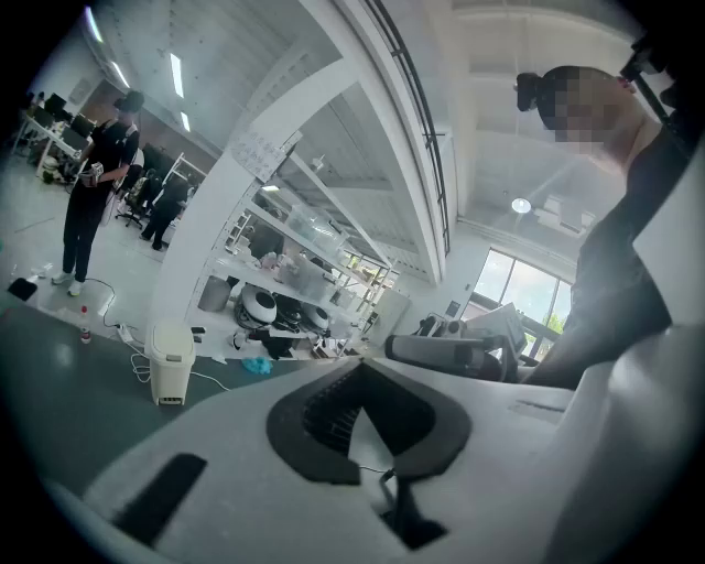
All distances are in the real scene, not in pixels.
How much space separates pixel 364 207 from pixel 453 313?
158.29 inches

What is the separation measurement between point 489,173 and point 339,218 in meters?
4.476

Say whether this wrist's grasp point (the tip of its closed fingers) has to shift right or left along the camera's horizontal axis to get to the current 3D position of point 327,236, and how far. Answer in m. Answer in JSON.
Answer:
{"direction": "left", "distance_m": 0.276}

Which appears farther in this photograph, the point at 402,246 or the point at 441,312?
the point at 441,312

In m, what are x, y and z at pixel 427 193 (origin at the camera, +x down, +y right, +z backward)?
(-1.250, 1.025, -2.138)

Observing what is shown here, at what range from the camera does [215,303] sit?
39.71 inches

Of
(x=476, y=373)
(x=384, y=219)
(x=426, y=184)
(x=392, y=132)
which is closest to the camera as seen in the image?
(x=476, y=373)

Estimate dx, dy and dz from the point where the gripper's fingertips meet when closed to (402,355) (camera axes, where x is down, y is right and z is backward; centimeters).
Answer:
(1.9, 3.6, -3.8)

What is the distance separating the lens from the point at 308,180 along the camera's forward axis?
1129 millimetres

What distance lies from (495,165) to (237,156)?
5.092 m

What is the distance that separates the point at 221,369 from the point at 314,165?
164.9 centimetres

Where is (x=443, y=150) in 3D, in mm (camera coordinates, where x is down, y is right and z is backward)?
(-2675, 1783, -2688)

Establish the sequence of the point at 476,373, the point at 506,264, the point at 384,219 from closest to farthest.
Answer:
the point at 476,373 → the point at 384,219 → the point at 506,264

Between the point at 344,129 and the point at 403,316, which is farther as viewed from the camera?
the point at 403,316

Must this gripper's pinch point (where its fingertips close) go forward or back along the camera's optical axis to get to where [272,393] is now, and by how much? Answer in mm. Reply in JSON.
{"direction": "back", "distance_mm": 42}

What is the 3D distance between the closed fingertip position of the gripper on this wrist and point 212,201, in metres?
1.017

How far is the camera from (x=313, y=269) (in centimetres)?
145.9

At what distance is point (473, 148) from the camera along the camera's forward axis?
284.8 cm

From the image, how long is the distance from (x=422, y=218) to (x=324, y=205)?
1632 millimetres

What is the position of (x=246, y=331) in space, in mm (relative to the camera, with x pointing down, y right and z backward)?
(401, -863, -1127)

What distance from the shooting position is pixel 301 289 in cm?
142.9

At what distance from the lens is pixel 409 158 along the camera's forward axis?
1625 mm

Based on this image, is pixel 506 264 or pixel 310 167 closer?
pixel 310 167

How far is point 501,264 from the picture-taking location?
4527mm

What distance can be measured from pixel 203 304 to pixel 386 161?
7.166 feet

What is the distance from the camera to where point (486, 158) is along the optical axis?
287.6 cm

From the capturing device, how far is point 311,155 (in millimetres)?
2553
